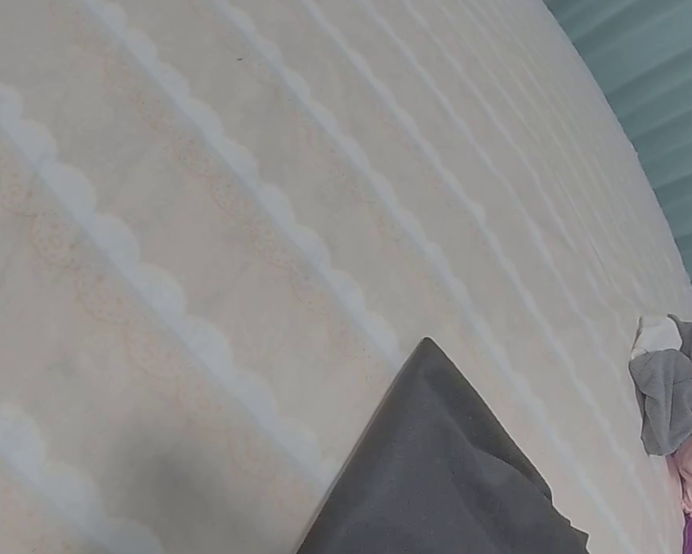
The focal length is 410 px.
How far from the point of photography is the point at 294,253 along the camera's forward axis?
0.685ft

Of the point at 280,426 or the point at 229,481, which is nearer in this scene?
the point at 229,481

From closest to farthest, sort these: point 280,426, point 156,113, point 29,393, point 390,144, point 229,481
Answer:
point 29,393
point 229,481
point 280,426
point 156,113
point 390,144

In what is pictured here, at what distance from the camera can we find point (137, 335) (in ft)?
0.495

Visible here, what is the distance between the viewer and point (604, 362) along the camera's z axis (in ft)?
1.308

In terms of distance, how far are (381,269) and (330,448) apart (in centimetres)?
10.7

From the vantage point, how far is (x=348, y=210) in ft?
0.794

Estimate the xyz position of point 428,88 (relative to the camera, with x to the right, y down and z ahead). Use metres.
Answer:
(0.069, -0.166, 0.357)

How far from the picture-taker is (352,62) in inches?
11.99

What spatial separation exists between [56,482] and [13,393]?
35 millimetres

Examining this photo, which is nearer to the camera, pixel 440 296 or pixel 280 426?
pixel 280 426

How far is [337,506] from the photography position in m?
0.160

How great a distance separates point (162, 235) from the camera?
0.173m

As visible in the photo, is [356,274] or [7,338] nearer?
[7,338]

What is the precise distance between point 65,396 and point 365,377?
0.448ft

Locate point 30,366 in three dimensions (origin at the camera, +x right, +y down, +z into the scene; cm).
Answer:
(-11.2, 2.4, 12.4)

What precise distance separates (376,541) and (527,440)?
16.4 cm

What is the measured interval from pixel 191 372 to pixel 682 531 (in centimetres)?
79.0

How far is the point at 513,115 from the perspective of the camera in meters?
0.461

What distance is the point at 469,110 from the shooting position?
15.34 inches

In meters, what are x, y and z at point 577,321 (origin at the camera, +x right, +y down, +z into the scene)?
(0.233, 0.035, 0.383)

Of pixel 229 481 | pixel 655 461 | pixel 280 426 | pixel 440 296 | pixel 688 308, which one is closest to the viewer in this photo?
pixel 229 481

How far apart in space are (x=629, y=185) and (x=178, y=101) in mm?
918
